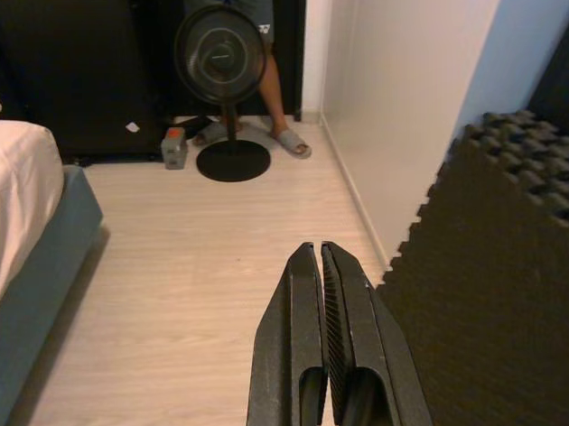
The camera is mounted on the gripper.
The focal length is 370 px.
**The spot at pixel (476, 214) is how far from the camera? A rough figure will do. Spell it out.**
six hundred thirty-three millimetres

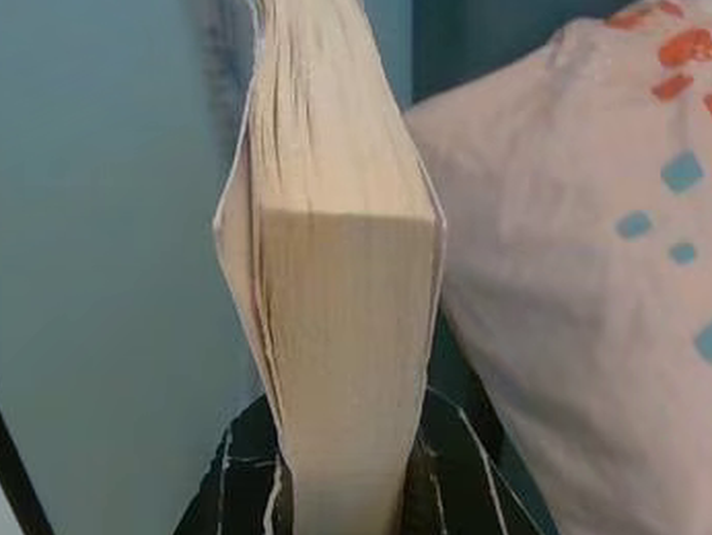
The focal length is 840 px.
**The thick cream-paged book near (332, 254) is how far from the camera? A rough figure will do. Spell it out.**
seventy-five millimetres

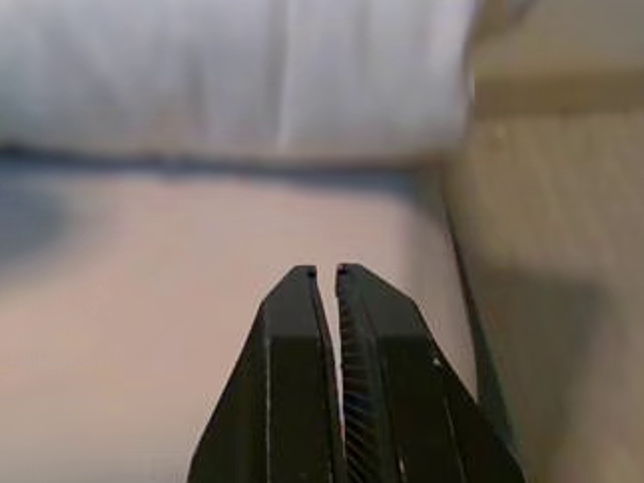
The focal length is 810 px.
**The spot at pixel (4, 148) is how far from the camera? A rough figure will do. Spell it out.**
two hundred sixty-eight millimetres

